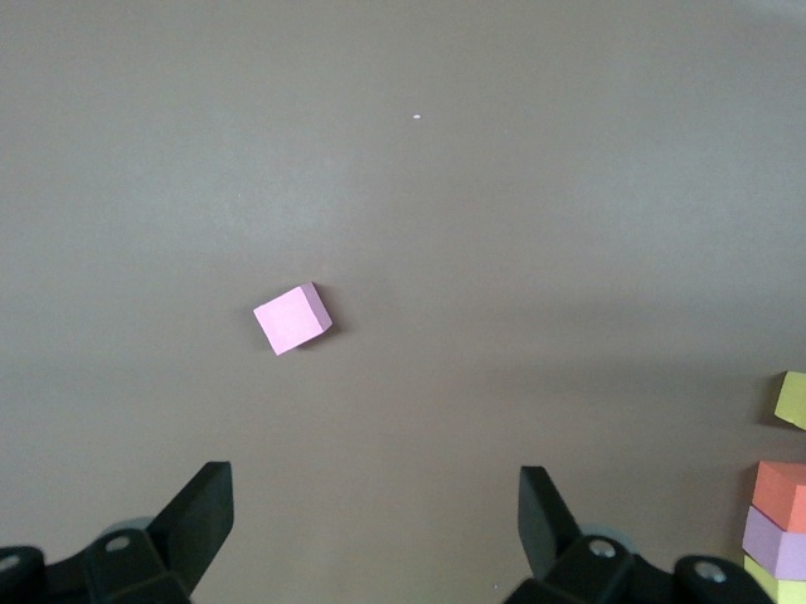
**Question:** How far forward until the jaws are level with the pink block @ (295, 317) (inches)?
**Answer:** The pink block @ (295, 317) is 15.5 inches ahead.

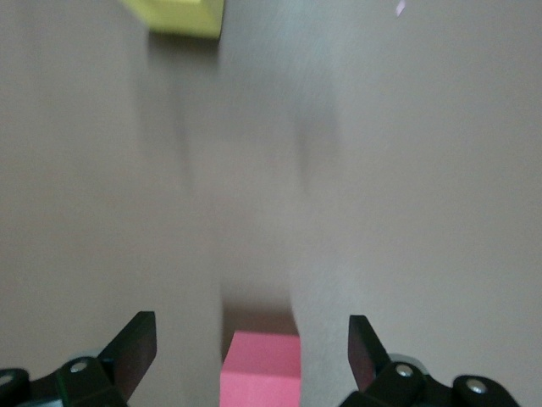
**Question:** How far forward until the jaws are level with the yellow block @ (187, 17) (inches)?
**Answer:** The yellow block @ (187, 17) is 3.4 inches ahead.

